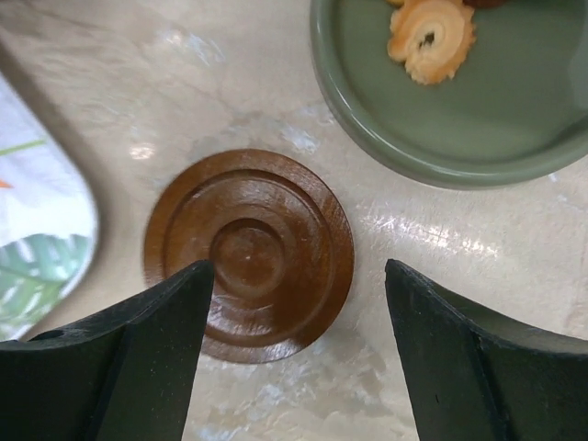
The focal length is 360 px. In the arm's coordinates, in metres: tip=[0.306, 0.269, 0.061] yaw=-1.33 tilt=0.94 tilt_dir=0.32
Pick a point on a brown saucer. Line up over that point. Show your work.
Brown saucer: pixel (252, 211)
Going straight down, the gripper lands at: (305, 265)
Error right in the image ≈ -0.027 m
Error up in the image ≈ 0.027 m
Image right, in the arm's axes = (cos(yaw), sin(yaw)) = (cos(-1.33), sin(-1.33)) = (0.238, -0.971)
Image up, in the arm's axes = (-sin(yaw), cos(yaw)) = (0.971, 0.238)
Move = error right × image right + error up × image up = -0.027 × (0.238, -0.971) + 0.027 × (0.971, 0.238) = (0.020, 0.033) m
Target = tip + move = (0.306, 0.269) + (0.020, 0.033) = (0.326, 0.302) m
Length of the move = √(0.020² + 0.033²) = 0.039 m
Lined up already (within 0.02 m)? 0.039 ≥ 0.02, so no
